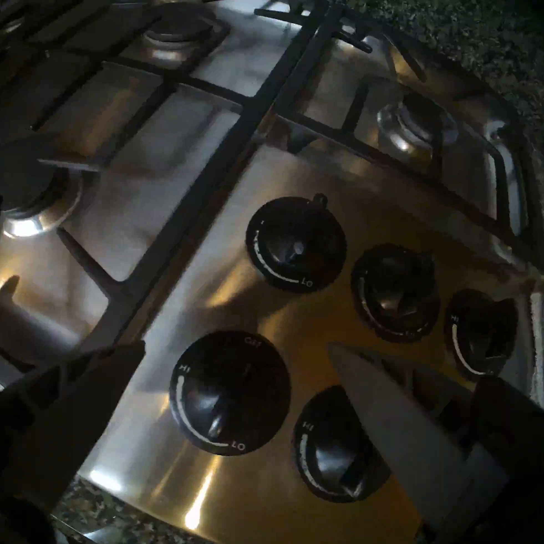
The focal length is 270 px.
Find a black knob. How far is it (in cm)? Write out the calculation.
Location: (230, 391)
Opposite edges: (230, 330), (230, 456)
Size in pixels = 456 - 330 = 126 px
Physical size ≈ 6.9 cm
Distance = focal length * physical size / size in pixels = 270 * 6.9 / 126 = 14.8 cm
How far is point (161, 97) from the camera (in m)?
0.187
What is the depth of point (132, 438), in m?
0.139
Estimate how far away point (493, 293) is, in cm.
18.2
